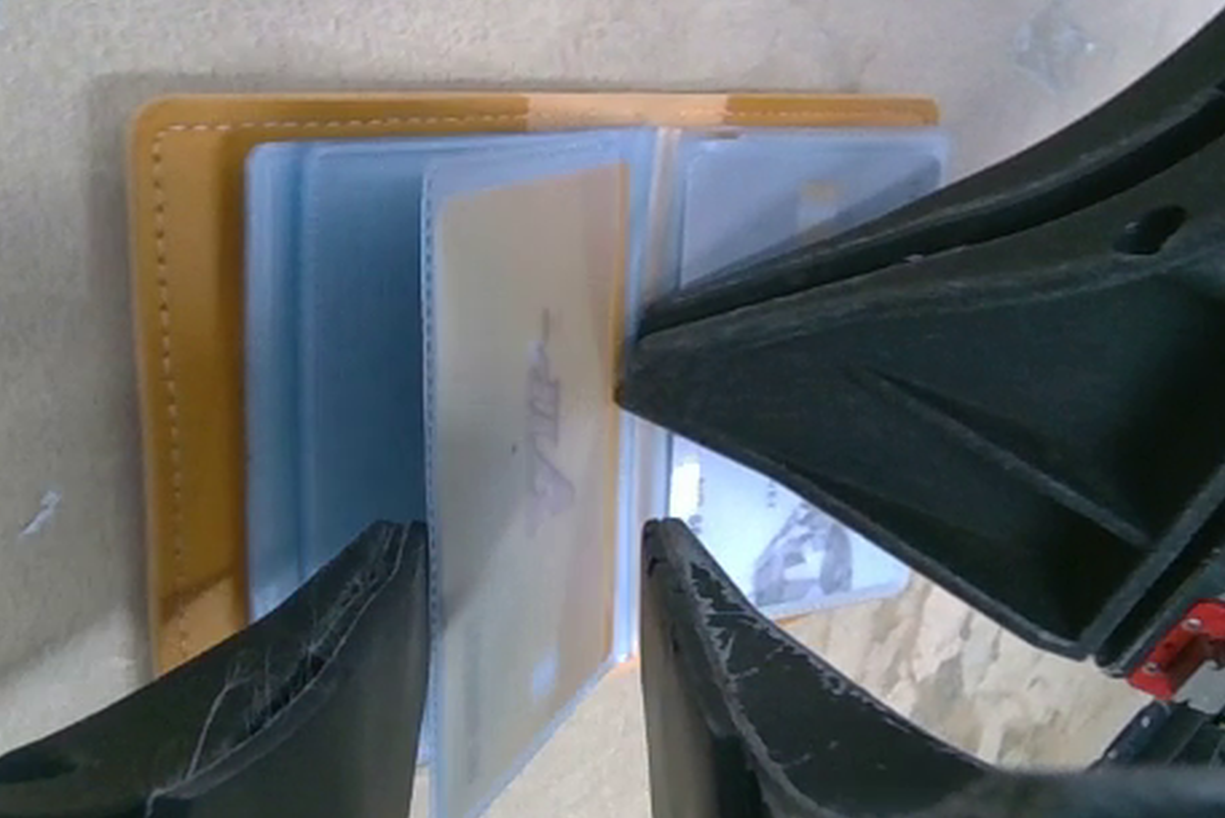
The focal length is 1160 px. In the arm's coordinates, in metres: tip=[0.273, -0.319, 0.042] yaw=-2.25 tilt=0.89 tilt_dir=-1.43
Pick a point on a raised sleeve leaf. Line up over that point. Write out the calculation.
Raised sleeve leaf: at (526, 371)
Going straight down, the gripper lands at: (481, 521)
Offset right in the picture: about 0.011 m
Offset up in the picture: about 0.019 m
Picture right, in the arm's axes = (cos(yaw), sin(yaw)) = (cos(-2.25), sin(-2.25)) = (-0.628, -0.778)
Picture up, in the arm's axes = (-sin(yaw), cos(yaw)) = (0.778, -0.628)
Move = offset right * picture right + offset up * picture up = 0.011 * (-0.628, -0.778) + 0.019 * (0.778, -0.628) = (0.008, -0.020) m
New position = tip + move = (0.273, -0.319) + (0.008, -0.020) = (0.281, -0.339) m
Length of the move = sqrt(0.008^2 + (-0.020)^2) = 0.022 m
Lined up before the move (within 0.02 m)? 0.022 >= 0.02, so no
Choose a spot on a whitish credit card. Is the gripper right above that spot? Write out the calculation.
Whitish credit card: at (794, 551)
Going straight down, the gripper lands at: (481, 521)
Offset right in the picture: about 0.093 m
Offset up in the picture: about -0.036 m
Picture right, in the arm's axes = (cos(yaw), sin(yaw)) = (cos(-2.25), sin(-2.25)) = (-0.628, -0.778)
Picture up, in the arm's axes = (-sin(yaw), cos(yaw)) = (0.778, -0.628)
Move = offset right * picture right + offset up * picture up = 0.093 * (-0.628, -0.778) + (-0.036) * (0.778, -0.628) = (-0.086, -0.050) m
New position = tip + move = (0.273, -0.319) + (-0.086, -0.050) = (0.187, -0.369) m
Length of the move = sqrt((-0.086)^2 + (-0.050)^2) = 0.099 m
Lined up (within 0.02 m)? 0.099 >= 0.02, so no
